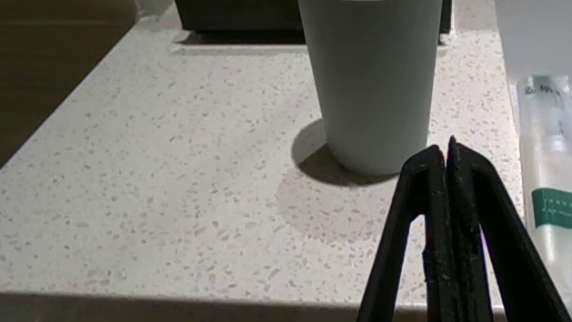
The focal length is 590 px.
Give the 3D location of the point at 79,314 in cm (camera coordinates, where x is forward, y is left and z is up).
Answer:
(31.3, 10.0, -7.7)

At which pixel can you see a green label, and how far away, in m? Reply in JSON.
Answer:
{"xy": [564, 197], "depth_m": 0.292}

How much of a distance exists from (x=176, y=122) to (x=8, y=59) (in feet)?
0.95

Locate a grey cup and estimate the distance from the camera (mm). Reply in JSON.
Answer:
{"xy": [371, 56], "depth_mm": 294}

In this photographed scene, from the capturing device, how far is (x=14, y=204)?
368mm

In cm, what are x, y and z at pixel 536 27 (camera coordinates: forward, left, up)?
(57.7, -25.5, 13.7)

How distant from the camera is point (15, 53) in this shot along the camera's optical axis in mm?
619

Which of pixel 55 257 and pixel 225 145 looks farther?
pixel 225 145

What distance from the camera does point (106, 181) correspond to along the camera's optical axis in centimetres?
37.4

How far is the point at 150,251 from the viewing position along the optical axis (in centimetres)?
32.0

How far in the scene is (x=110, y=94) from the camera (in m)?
0.46

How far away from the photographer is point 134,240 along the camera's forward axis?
12.97 inches

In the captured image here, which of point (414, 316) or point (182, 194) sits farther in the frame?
point (182, 194)

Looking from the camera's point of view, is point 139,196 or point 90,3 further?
point 90,3

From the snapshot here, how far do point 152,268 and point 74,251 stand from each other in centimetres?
4.7

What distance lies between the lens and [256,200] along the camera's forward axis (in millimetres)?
342

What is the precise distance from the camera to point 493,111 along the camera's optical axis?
0.38 metres

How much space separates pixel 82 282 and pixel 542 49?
48.8 centimetres

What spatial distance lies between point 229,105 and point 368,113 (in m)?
0.14
